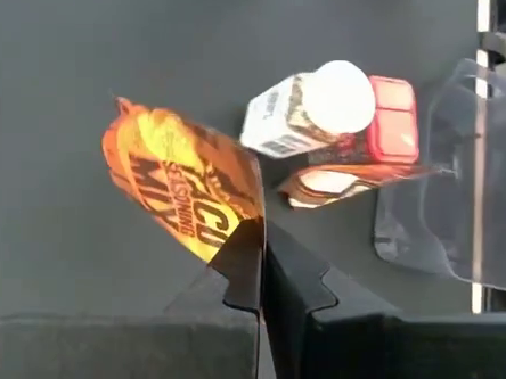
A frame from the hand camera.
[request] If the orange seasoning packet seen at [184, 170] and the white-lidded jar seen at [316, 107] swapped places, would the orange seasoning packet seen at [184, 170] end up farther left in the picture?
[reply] no
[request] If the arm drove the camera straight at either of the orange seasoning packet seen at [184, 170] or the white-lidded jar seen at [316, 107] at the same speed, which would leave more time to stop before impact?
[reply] the white-lidded jar
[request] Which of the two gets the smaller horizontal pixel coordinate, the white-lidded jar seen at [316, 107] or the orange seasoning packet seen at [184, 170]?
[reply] the orange seasoning packet
